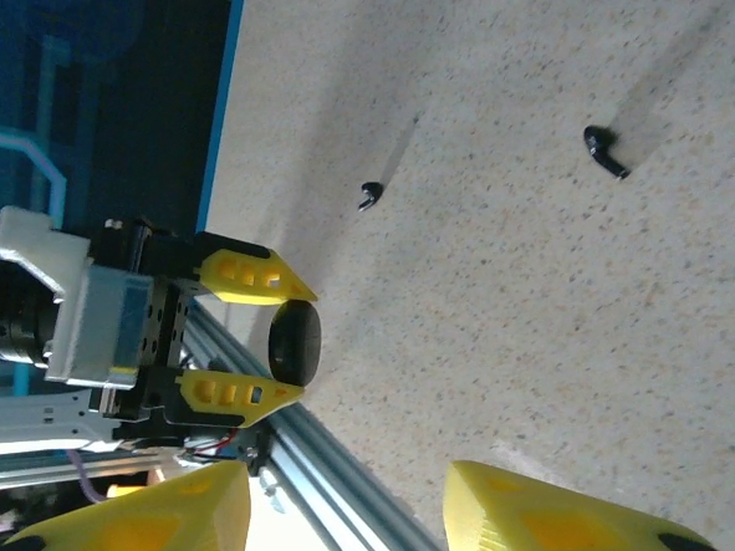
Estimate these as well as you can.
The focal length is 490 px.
Q1. which direction does the black disc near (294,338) need to be dragged to reach the black earbud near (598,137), right or left?
A1. right

Q2. relative to the black earbud, is the black disc down or up in the photo
A2. down

Q3. Would 480 millimeters of travel straight ahead put the fingertips short of the black earbud? Yes or no?
A3. No

